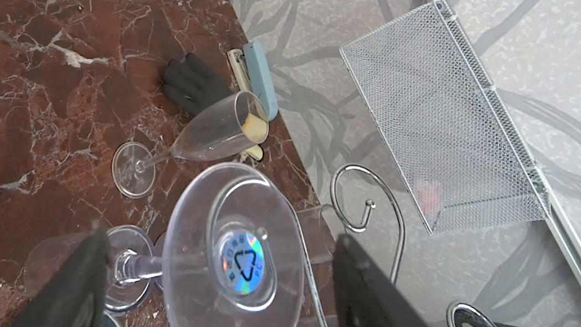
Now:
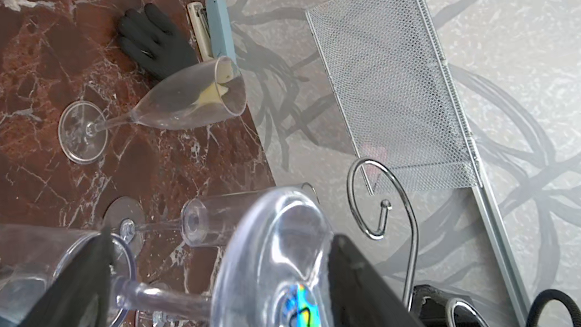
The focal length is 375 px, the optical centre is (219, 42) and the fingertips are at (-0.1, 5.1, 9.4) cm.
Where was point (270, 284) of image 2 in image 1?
[217, 229]
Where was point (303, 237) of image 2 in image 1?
[253, 202]
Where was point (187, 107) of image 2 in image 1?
[216, 140]
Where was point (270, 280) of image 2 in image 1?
[217, 227]
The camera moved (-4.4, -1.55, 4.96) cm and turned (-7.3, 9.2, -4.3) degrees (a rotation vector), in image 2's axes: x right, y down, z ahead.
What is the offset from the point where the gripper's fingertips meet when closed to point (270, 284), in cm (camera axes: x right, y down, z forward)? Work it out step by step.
In image 1: (217, 229)
Lens distortion: small
Corrected for the turn = (217, 229) rotated by (7.3, -9.2, 4.3) degrees = (146, 172)
Disparity in x = 146 - 270 = -124 px
Pixels from centre = 146 - 219 = -73 px
Depth = (focal length * move right - pixels from centre * move ahead) / disparity = (375 * (-4.4) - (-73) * 4.96) / (-124) = (-1650 - (-362.08)) / (-124) = -1287.92 / (-124) = 10.4 cm
Right of the camera: about 1.4 cm
Down from the camera: about 6.3 cm
Offset = (right, down, depth) - fingertips = (1.4, 6.3, 10.4) - (-0.1, 5.1, 9.4) = (1.5, 1.2, 1.0) cm
If I closed now, would that point be between the fingertips? maybe
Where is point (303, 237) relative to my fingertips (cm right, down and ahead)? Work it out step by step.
In image 1: (253, 202)
Lens distortion: small
Corrected for the turn = (253, 202) rotated by (7.3, -9.2, 4.3) degrees = (183, 148)
Disparity in x = 183 - 303 = -120 px
Pixels from centre = 183 - 219 = -36 px
Depth = (focal length * move right - pixels from centre * move ahead) / disparity = (375 * (-4.4) - (-36) * 4.96) / (-120) = (-1650 - (-178.56)) / (-120) = -1471.44 / (-120) = 12.3 cm
Right of the camera: about 2.8 cm
Down from the camera: about 5.9 cm
Offset = (right, down, depth) - fingertips = (2.8, 5.9, 12.3) - (-0.1, 5.1, 9.4) = (2.9, 0.8, 2.9) cm
If I closed now, would that point be between the fingertips? no
